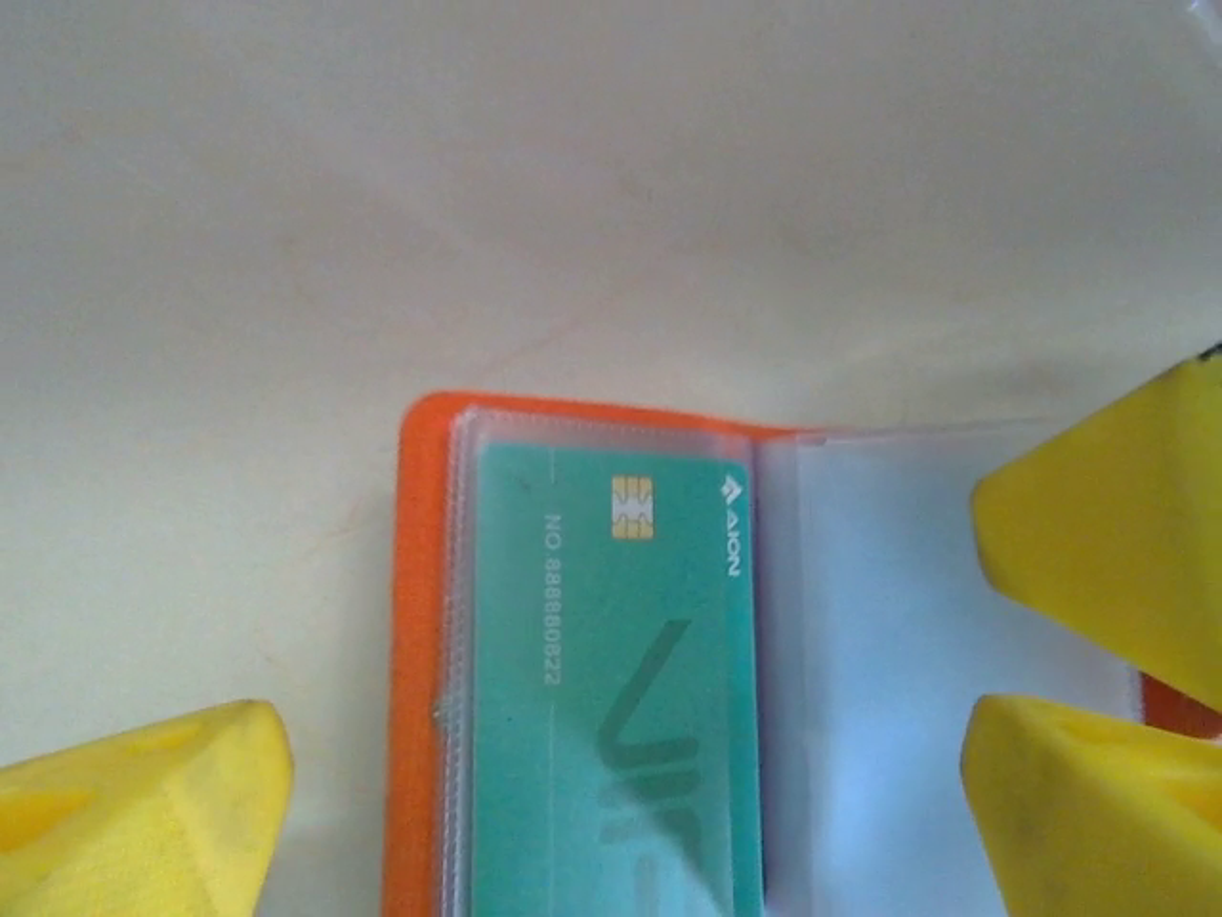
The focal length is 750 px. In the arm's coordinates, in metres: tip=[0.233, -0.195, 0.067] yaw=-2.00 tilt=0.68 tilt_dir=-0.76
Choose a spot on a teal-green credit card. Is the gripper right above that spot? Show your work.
Teal-green credit card: at (611, 707)
Where the gripper would land: (579, 707)
Gap right in the picture ≈ 0.006 m
Gap up in the picture ≈ -0.001 m
Picture right, in the arm's axes = (cos(yaw), sin(yaw)) = (cos(-2.00), sin(-2.00)) = (-0.416, -0.909)
Picture up, in the arm's axes = (-sin(yaw), cos(yaw)) = (0.909, -0.416)
Move = gap right × picture right + gap up × picture up = 0.006 × (-0.416, -0.909) + (-0.001) × (0.909, -0.416) = (-0.003, -0.005) m
Target = tip + move = (0.233, -0.195) + (-0.003, -0.005) = (0.230, -0.200) m
Distance to move = √((-0.003)² + (-0.005)²) = 0.006 m
Lined up (within 0.02 m)? 0.006 < 0.02, so yes
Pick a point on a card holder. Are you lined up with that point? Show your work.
Card holder: at (424, 631)
Where the gripper would land: (579, 707)
Gap right in the picture ≈ -0.025 m
Gap up in the picture ≈ 0.013 m
Picture right, in the arm's axes = (cos(yaw), sin(yaw)) = (cos(-2.00), sin(-2.00)) = (-0.416, -0.909)
Picture up, in the arm's axes = (-sin(yaw), cos(yaw)) = (0.909, -0.416)
Move = gap right × picture right + gap up × picture up = -0.025 × (-0.416, -0.909) + 0.013 × (0.909, -0.416) = (0.022, 0.017) m
Target = tip + move = (0.233, -0.195) + (0.022, 0.017) = (0.255, -0.178) m
Distance to move = √(0.022² + 0.017²) = 0.028 m
Lined up (within 0.02 m)? 0.028 ≥ 0.02, so no
